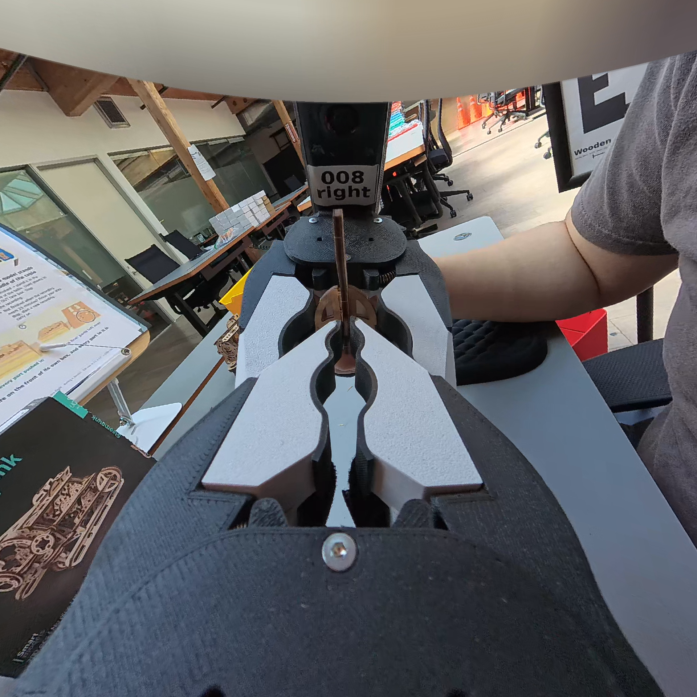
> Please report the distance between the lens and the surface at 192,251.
The distance between the lens and the surface at 192,251 is 356.7cm.
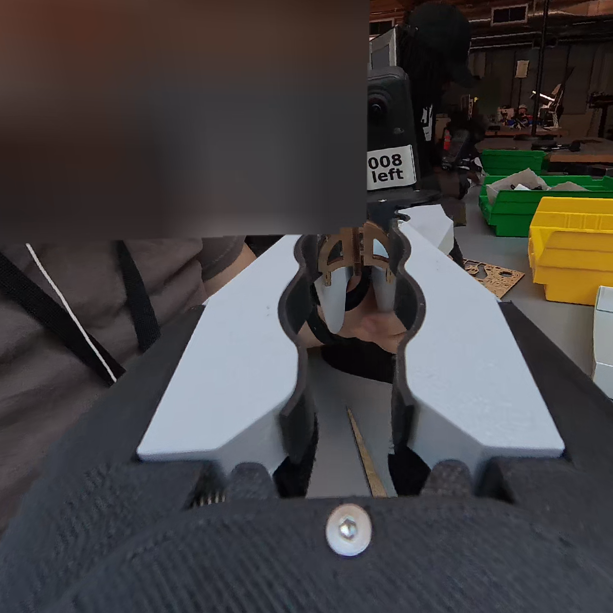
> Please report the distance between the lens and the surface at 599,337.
The distance between the lens and the surface at 599,337 is 40.3cm.
